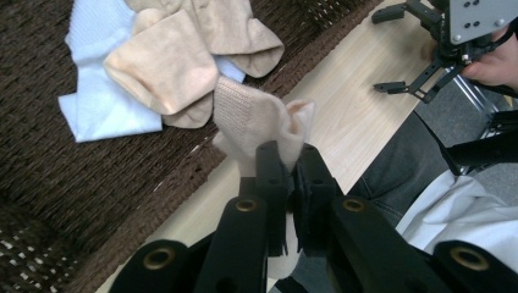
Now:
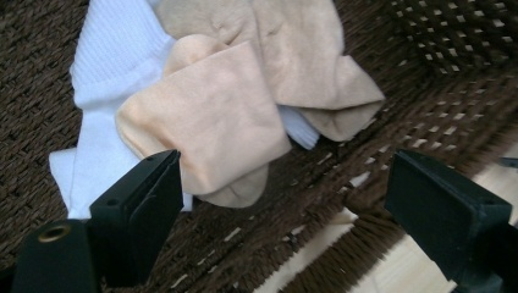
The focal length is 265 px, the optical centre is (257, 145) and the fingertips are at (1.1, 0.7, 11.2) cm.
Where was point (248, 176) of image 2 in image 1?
[199, 105]
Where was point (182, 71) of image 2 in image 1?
[144, 32]
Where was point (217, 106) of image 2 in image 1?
[170, 54]
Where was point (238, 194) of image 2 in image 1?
[193, 118]
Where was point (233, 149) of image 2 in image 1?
[185, 83]
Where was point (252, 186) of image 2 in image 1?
[202, 112]
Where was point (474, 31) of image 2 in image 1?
out of view
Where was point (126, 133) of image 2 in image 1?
[112, 73]
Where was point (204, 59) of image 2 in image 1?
[157, 23]
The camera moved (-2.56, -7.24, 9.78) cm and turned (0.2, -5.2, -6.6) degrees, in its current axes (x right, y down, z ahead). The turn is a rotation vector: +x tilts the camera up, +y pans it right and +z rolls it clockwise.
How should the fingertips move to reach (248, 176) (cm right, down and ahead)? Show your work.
In image 1: (199, 105)
Lens distortion: small
Without the rotation = (199, 105) rotated by (-0.2, 5.2, 6.6) degrees = (229, 102)
Shift in y = 102 − 176 = -74 px
Pixels from centre = 102 − 145 = -43 px
Depth = (focal length × move down − pixels from centre × move ahead) / shift = (265 × (-7.24) − (-43) × 9.78) / (-74) = (-1918.6 − (-420.54)) / (-74) = -1498.06 / (-74) = 20.2 cm
Right of the camera = (x − centre x) × depth / focal length = (248 − 257) × 20.2 / 265 = -0.7 cm
Down from the camera = (y − centre y) × depth / focal length = (176 − 145) × 20.2 / 265 = 2.4 cm
Offset = (right, down, depth) − fingertips = (-0.7, 2.4, 20.2) − (1.1, 0.7, 11.2) = (-1.8, 1.7, 9.0) cm
Between the fingers? no
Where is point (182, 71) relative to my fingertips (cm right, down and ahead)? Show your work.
In image 1: (144, 32)
Lens distortion: small
Without the rotation = (144, 32) rotated by (-0.2, 5.2, 6.6) degrees = (185, 26)
Shift in y = 26 − 71 = -45 px
Pixels from centre = 26 − 145 = -119 px
Depth = (focal length × move down − pixels from centre × move ahead) / shift = (265 × (-7.24) − (-119) × 9.78) / (-45) = (-1918.6 − (-1163.82)) / (-45) = -754.78 / (-45) = 16.8 cm
Right of the camera = (x − centre x) × depth / focal length = (182 − 257) × 16.8 / 265 = -4.8 cm
Down from the camera = (y − centre y) × depth / focal length = (71 − 145) × 16.8 / 265 = -4.7 cm
Offset = (right, down, depth) − fingertips = (-4.8, -4.7, 16.8) − (1.1, 0.7, 11.2) = (-5.9, -5.4, 5.6) cm
Between the fingers? no
